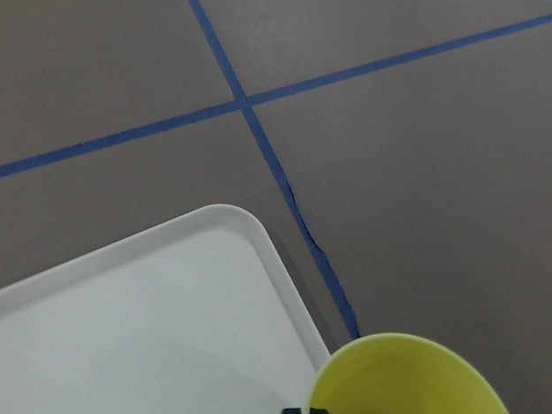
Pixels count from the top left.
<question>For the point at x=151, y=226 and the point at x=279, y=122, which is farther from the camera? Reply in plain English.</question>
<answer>Probably the point at x=279, y=122.</answer>
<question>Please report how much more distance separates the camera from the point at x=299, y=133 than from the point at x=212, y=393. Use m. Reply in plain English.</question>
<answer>Approximately 0.090 metres.</answer>
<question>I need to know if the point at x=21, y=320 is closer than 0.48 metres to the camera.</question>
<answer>Yep.</answer>
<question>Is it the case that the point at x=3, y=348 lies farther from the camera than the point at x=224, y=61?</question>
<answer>Nope.</answer>
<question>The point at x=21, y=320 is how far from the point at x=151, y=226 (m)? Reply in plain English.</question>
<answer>Close to 0.098 metres.</answer>
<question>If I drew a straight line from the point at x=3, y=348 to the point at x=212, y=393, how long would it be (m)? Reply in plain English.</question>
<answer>I'd say 0.130 metres.</answer>
